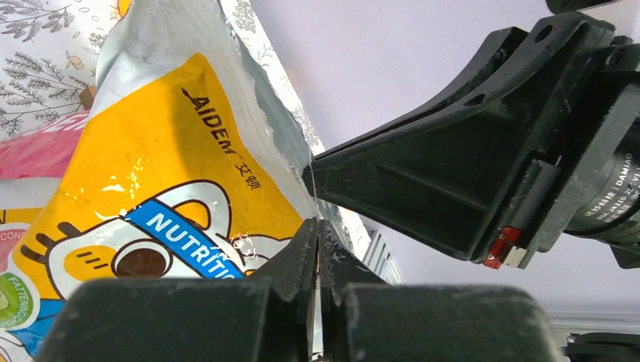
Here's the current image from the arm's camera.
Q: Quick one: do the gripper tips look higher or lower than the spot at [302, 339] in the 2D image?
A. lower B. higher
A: B
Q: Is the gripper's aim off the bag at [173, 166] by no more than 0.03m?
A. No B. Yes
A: A
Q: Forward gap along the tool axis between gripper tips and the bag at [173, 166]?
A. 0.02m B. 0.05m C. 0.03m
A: A
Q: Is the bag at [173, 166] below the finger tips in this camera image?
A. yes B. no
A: B
